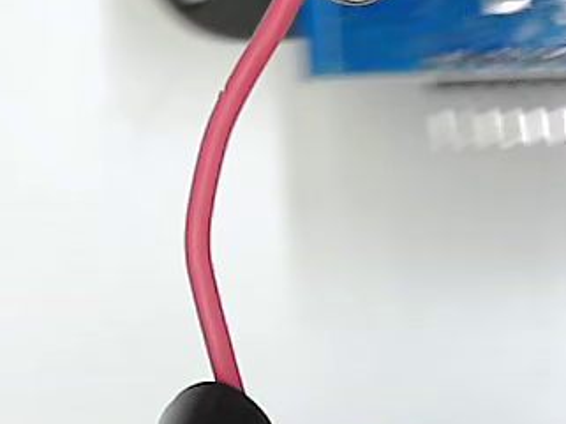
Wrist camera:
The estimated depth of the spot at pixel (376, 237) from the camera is 34 centimetres.
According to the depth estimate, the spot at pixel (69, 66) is 37 centimetres from the camera.
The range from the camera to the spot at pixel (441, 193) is 34 centimetres.
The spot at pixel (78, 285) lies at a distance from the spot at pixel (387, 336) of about 9 centimetres.
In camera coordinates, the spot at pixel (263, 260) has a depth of 34 centimetres.
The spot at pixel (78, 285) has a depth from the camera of 35 centimetres.
